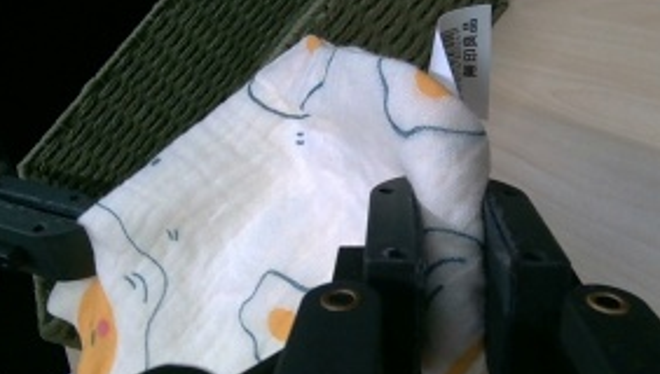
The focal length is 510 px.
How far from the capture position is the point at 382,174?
0.428 feet

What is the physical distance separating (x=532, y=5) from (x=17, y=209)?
1.157 ft

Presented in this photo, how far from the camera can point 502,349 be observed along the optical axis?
3.03 inches

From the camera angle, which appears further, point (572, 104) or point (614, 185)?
point (572, 104)

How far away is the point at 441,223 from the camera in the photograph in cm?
9.7

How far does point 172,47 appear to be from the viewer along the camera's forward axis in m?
0.531

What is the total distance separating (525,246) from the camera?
77mm

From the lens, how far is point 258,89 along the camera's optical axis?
0.582 ft

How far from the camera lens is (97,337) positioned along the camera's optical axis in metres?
0.173

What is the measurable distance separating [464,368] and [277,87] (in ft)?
0.382

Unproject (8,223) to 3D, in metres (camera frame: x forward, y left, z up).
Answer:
(0.174, 0.101, -0.011)

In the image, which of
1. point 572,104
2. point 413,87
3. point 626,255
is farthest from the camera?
point 572,104

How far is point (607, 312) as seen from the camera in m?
0.064

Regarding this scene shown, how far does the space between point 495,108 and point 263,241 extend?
0.245 meters

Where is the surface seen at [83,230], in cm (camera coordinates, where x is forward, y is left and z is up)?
(17.7, 8.0, -1.4)

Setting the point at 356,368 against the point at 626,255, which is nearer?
the point at 356,368

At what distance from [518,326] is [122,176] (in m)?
0.543

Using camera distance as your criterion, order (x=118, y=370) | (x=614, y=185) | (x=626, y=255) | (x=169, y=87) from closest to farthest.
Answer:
(x=118, y=370) < (x=626, y=255) < (x=614, y=185) < (x=169, y=87)

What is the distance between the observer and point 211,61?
1.826 feet

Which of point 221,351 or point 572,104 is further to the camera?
point 572,104

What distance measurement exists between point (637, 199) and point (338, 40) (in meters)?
0.204

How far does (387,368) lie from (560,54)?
0.318 metres

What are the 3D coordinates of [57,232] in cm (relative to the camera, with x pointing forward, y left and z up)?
(17.3, 8.6, -1.4)
